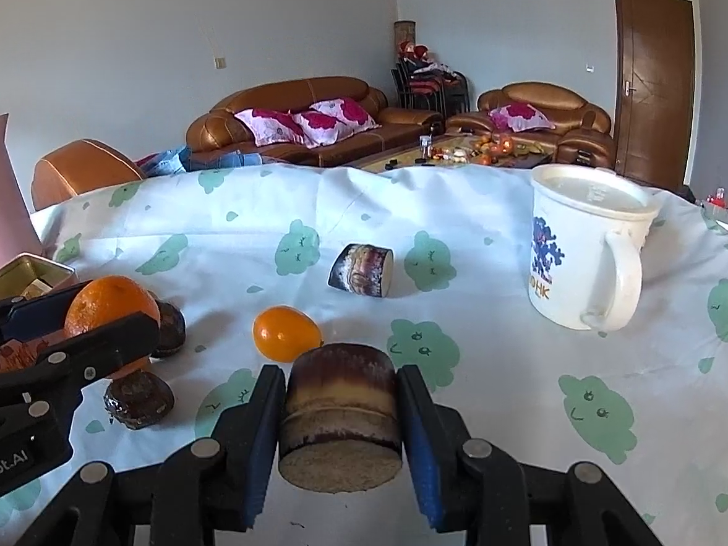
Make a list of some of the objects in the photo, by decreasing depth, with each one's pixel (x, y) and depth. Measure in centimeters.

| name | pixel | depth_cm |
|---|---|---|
| pink floral pillow | [347, 110] | 288.6 |
| pink floral pillow | [513, 117] | 282.6 |
| pink floral pillow | [319, 128] | 253.7 |
| brown leather sofa | [581, 134] | 252.5 |
| pink floral pillow | [268, 127] | 232.0 |
| brown leather sofa | [79, 167] | 114.6 |
| white mug | [591, 226] | 18.7 |

